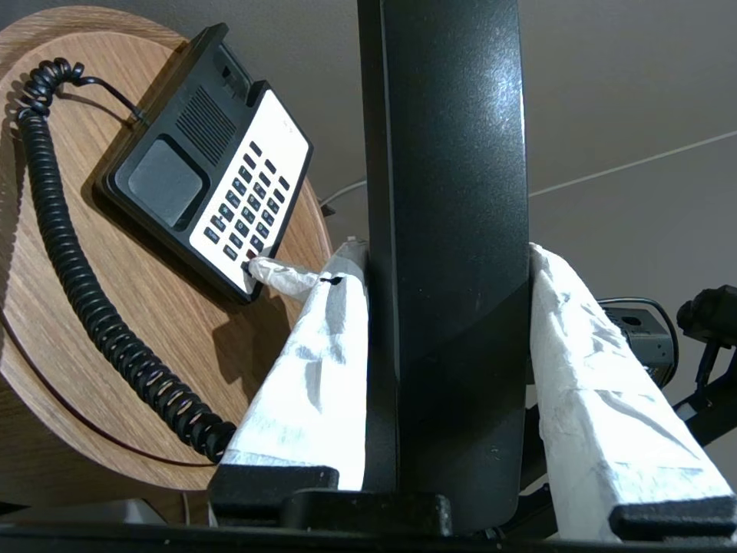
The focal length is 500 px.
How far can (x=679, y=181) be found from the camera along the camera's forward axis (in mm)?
983

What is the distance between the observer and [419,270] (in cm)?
13.2

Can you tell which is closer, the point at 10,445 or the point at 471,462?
the point at 471,462

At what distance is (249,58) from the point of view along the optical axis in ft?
2.061

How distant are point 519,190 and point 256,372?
0.398m

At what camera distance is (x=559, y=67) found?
733 millimetres

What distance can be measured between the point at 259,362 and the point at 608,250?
2.659 feet

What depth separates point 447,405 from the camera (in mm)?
136

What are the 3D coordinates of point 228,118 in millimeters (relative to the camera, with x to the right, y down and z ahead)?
(-122, -139, 450)

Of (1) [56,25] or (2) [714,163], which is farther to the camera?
(2) [714,163]

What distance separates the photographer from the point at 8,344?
305 mm

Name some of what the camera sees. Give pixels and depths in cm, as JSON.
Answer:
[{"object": "phone handset", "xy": [444, 154], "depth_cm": 13.2}]

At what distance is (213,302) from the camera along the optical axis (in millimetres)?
458

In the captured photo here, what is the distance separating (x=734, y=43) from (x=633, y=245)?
397 millimetres

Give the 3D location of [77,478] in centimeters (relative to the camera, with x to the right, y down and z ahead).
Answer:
(-19.6, 13.7, 34.9)

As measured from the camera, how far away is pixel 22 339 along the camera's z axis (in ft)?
1.020

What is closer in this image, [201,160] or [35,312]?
[35,312]

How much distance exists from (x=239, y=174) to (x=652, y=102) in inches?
29.75
